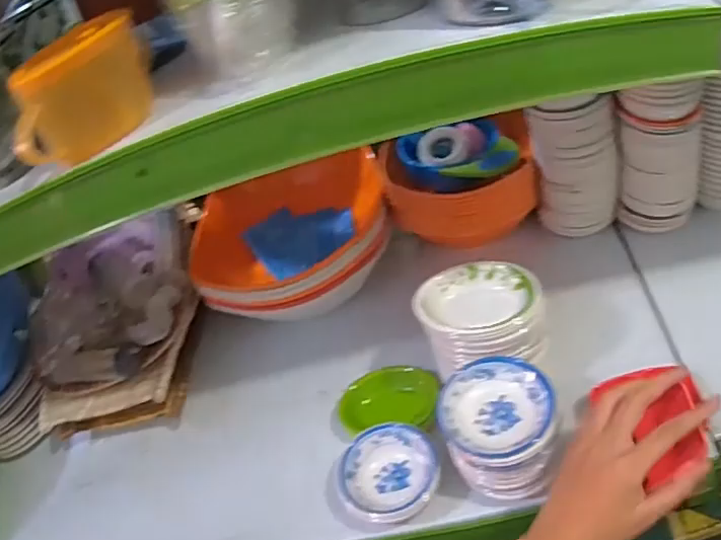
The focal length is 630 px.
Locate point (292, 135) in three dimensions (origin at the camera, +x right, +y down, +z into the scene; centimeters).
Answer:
(-4.1, -7.5, 34.6)

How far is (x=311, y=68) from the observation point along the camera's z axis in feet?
1.177

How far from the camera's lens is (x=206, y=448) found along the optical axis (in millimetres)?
640

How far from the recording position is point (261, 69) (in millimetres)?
371

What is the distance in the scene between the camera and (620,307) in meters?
0.611

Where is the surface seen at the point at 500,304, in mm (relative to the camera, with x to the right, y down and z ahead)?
(113, 27, 494)

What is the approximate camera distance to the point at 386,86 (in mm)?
329

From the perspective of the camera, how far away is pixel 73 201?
370 mm

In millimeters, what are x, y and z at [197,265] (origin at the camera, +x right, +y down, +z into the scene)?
(-190, -7, 704)

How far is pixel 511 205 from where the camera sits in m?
0.662

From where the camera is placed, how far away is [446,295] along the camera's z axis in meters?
0.512

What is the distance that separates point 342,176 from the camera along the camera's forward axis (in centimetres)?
73.7
